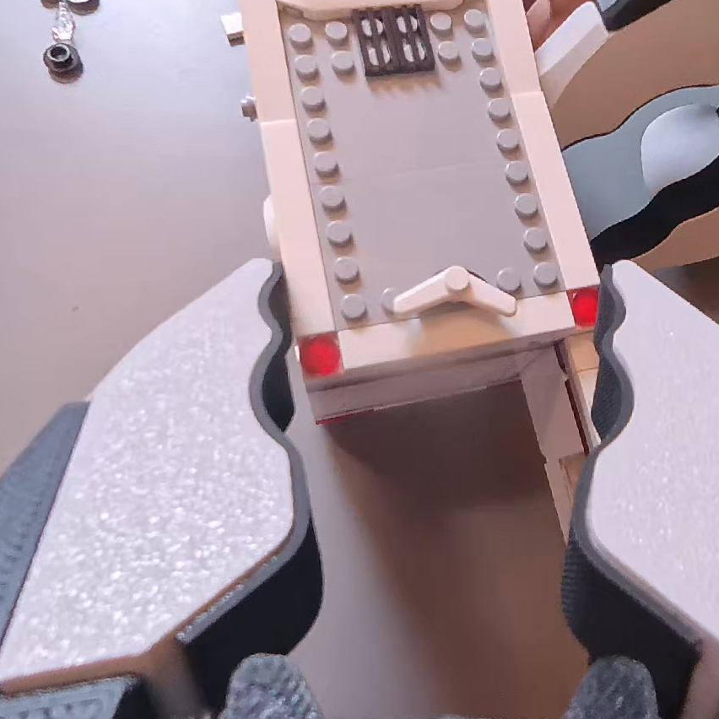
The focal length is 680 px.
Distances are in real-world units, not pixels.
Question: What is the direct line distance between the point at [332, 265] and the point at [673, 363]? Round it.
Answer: Approx. 0.07 m

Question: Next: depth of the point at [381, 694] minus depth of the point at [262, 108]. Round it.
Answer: Approx. 0.05 m

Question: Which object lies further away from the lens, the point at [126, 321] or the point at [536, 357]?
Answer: The point at [126, 321]

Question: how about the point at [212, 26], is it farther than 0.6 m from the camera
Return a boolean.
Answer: False

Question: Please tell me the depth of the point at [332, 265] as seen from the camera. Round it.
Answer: Approx. 0.14 m

